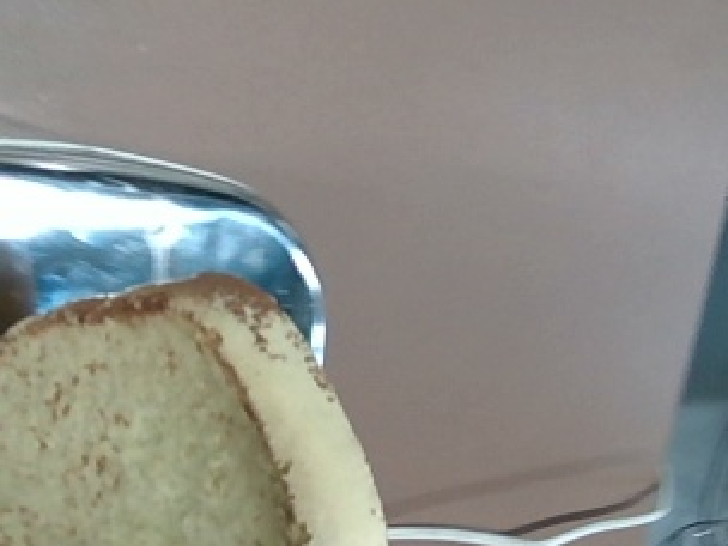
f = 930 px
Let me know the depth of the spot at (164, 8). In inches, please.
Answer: 16.0
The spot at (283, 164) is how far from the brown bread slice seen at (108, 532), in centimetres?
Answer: 29.5
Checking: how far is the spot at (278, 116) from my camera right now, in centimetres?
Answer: 45.3
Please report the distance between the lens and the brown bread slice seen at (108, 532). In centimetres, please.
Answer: 18.5
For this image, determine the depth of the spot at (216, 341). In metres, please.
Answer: 0.167
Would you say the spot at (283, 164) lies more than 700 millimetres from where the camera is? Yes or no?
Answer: no
